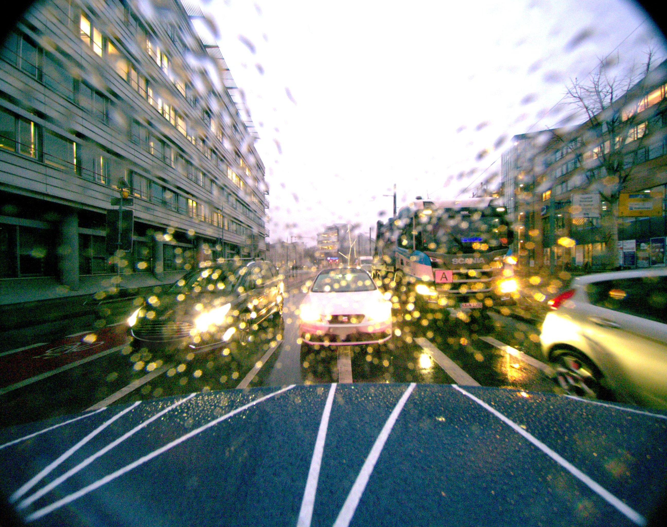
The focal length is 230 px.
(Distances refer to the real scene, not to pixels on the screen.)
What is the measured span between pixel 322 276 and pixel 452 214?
11.3 ft

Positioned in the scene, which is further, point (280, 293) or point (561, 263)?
point (561, 263)

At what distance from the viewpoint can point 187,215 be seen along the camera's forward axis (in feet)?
65.1

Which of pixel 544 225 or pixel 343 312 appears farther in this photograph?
pixel 544 225

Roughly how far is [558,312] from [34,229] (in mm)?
17326

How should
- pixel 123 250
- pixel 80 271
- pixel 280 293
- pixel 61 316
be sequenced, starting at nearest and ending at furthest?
pixel 280 293
pixel 61 316
pixel 123 250
pixel 80 271

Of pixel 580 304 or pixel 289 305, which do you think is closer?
pixel 580 304

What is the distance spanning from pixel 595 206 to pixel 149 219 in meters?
35.1

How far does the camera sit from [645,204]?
65.8ft

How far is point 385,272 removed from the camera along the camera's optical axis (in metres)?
8.71

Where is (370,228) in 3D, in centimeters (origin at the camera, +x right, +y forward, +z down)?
(816, 5381, -869)

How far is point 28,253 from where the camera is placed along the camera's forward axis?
33.5 feet

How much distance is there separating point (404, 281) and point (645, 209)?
28.8 meters

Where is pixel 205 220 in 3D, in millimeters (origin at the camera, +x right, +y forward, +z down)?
(-12685, 23041, -4482)

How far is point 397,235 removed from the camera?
7.09 metres

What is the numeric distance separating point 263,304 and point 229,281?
1997 mm

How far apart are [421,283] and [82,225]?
1693 cm

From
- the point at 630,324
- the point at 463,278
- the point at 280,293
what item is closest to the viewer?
the point at 630,324

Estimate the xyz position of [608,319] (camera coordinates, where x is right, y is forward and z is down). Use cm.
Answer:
(279, 238, 54)

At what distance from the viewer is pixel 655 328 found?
2.22 meters

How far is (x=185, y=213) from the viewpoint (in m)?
20.0

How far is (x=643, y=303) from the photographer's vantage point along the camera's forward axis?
196 centimetres

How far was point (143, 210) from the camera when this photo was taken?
14.8m
